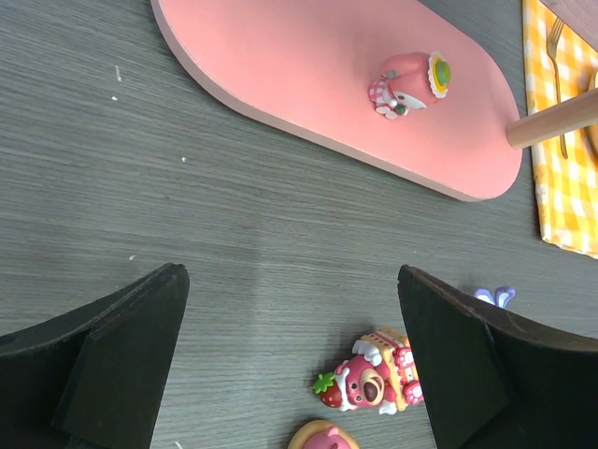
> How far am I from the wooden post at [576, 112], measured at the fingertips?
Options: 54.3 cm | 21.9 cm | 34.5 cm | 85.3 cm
34.5 cm
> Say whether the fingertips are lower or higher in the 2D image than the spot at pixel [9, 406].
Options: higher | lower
higher
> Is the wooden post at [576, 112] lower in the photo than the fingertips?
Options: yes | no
no
